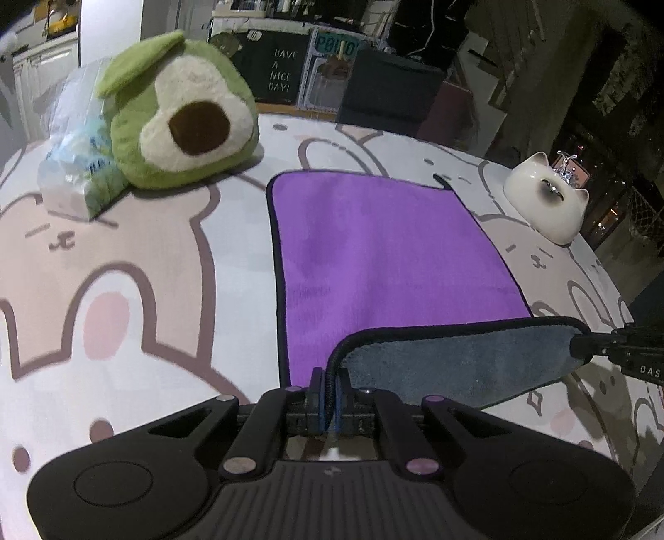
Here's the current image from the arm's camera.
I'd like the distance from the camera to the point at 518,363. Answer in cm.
roughly 20.8 cm
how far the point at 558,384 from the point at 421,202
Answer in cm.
roughly 28.1 cm
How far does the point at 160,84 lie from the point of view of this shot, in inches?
roughly 8.4 in
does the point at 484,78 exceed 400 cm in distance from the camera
nope
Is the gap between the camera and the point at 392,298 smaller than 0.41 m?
yep
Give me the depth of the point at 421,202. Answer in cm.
roughly 37.7 cm
